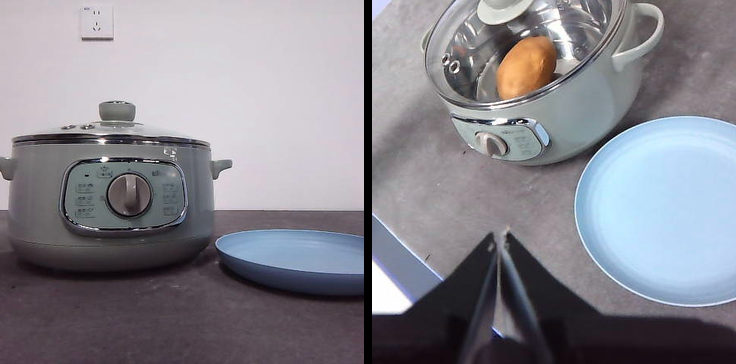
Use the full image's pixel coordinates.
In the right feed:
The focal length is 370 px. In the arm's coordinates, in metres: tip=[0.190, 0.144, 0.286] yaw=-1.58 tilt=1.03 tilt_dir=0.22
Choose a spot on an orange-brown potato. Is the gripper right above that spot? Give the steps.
Orange-brown potato: pixel (526, 66)
Going straight down, the gripper lands at: (602, 361)
Offset right in the picture ≈ -0.028 m
Offset up in the picture ≈ 0.295 m
Picture right, in the arm's axes = (cos(yaw), sin(yaw)) = (cos(-1.58), sin(-1.58)) = (-0.009, -1.000)
Picture up, in the arm's axes = (-sin(yaw), cos(yaw)) = (1.000, -0.009)
Move = offset right · picture right + offset up · picture up = -0.028 · (-0.009, -1.000) + 0.295 · (1.000, -0.009) = (0.295, 0.025) m
New position = tip + move = (0.190, 0.144) + (0.295, 0.025) = (0.485, 0.169) m
Length of the move = √(0.295² + 0.025²) = 0.296 m
Lined up (within 0.02 m)? 0.296 ≥ 0.02, so no
